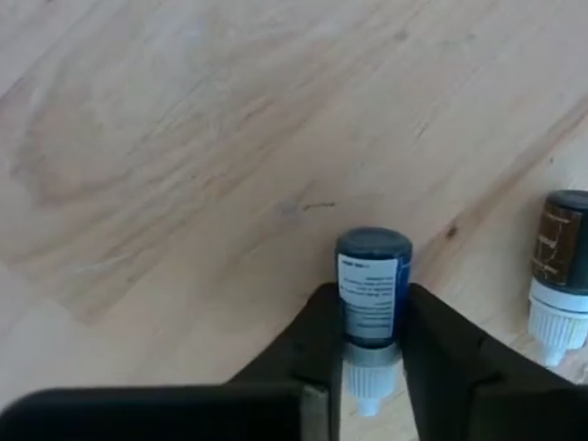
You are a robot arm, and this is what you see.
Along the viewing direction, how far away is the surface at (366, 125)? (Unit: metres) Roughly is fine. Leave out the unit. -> 0.09
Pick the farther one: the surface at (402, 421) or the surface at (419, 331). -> surface at (402, 421)
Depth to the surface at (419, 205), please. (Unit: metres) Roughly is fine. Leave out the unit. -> 0.10
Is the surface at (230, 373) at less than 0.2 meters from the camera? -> Yes
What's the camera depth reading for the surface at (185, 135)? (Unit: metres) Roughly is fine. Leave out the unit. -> 0.09
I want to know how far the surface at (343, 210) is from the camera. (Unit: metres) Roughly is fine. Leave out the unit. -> 0.10
